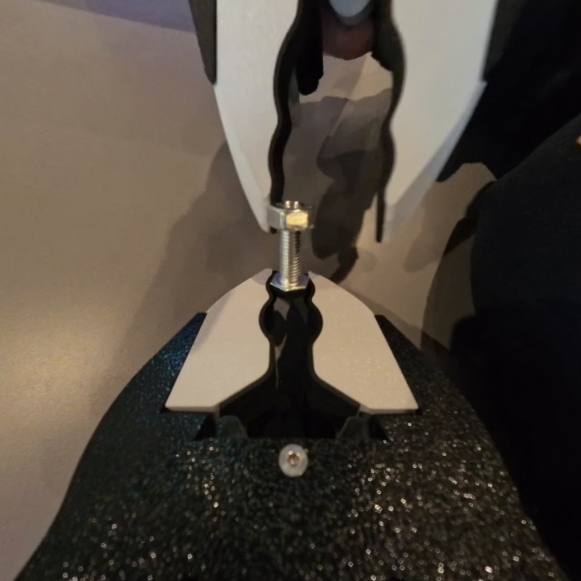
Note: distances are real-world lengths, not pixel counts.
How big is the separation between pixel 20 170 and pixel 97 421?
0.541 feet

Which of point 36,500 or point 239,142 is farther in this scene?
point 36,500

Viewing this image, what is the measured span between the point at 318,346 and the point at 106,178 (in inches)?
7.02

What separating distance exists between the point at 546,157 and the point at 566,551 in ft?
0.477

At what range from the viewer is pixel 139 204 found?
15.7cm

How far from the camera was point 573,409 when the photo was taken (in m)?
0.083

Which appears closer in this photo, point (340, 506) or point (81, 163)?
point (340, 506)

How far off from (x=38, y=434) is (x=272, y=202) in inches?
6.28

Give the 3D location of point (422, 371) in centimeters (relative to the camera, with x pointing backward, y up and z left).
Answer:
(-7.3, -2.4, -4.0)

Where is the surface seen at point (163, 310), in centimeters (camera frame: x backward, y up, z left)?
(-14.1, -1.1, 7.3)

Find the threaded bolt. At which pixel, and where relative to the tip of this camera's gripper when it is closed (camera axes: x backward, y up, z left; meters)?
(288,248), offset (0.041, 0.009, 0.001)

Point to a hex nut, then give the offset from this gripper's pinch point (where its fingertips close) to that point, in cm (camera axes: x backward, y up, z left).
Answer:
(292, 218), offset (5.2, 1.8, 0.0)

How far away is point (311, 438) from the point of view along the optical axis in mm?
129

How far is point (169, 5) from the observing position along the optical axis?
206 millimetres

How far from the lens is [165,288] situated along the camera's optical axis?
0.144m

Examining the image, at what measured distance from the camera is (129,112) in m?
0.175

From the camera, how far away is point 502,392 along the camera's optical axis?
4.54 inches

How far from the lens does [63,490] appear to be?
11.5 cm

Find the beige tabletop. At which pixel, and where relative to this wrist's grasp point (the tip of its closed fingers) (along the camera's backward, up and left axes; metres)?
[94,188], offset (-0.014, 0.057, 0.127)

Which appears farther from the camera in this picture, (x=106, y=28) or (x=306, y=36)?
(x=106, y=28)
